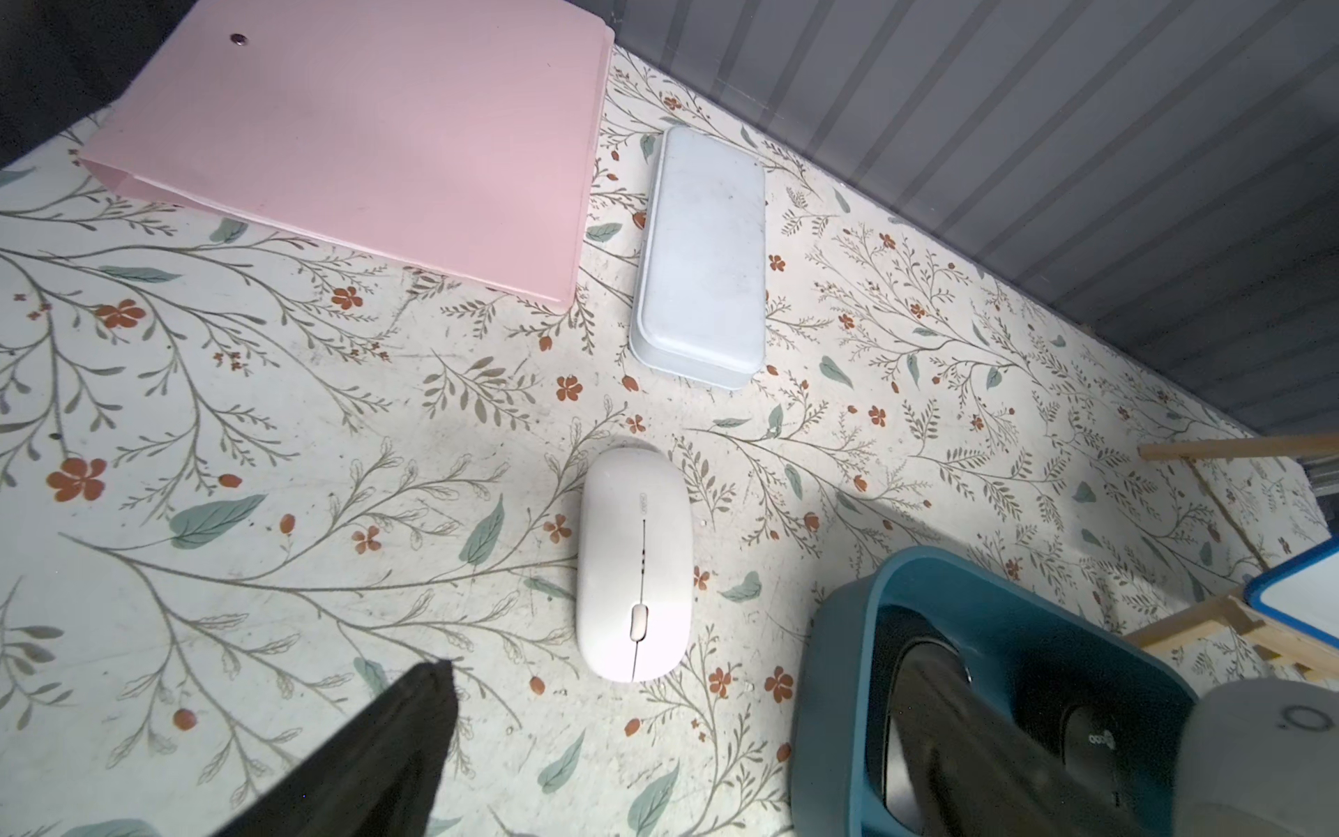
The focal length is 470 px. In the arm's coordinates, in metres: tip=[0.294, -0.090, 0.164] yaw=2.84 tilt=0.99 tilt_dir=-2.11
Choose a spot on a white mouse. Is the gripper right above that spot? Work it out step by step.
White mouse: at (634, 566)
Where the gripper would land: (561, 682)
Error right in the image ≈ 0.026 m
Error up in the image ≈ 0.047 m
Image right, in the arm's axes = (cos(yaw), sin(yaw)) = (cos(2.84), sin(2.84)) = (-0.955, 0.297)
Image up, in the arm's axes = (-sin(yaw), cos(yaw)) = (-0.297, -0.955)
Move = error right × image right + error up × image up = 0.026 × (-0.955, 0.297) + 0.047 × (-0.297, -0.955) = (-0.039, -0.037) m
New position = tip + move = (0.294, -0.090) + (-0.039, -0.037) = (0.255, -0.127) m
Distance to move = √((-0.039)² + (-0.037)²) = 0.054 m
Lined up (within 0.02 m)? 0.054 ≥ 0.02, so no
